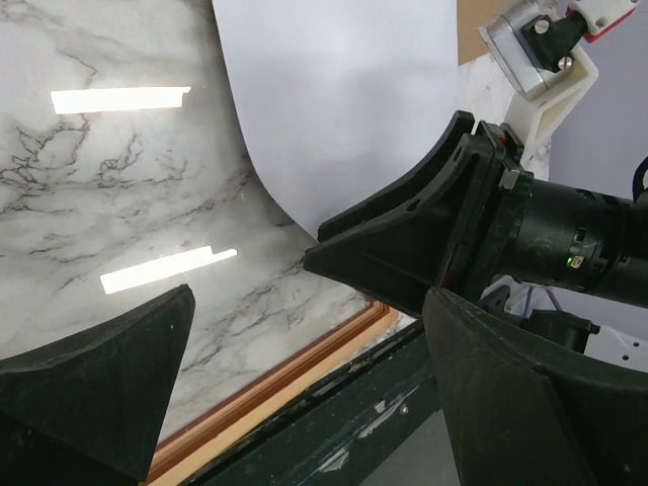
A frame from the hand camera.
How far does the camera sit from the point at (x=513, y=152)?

0.191 meters

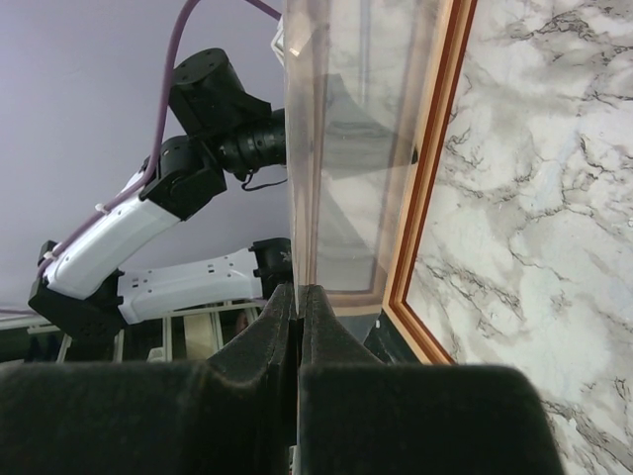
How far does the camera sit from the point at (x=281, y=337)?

0.089 meters

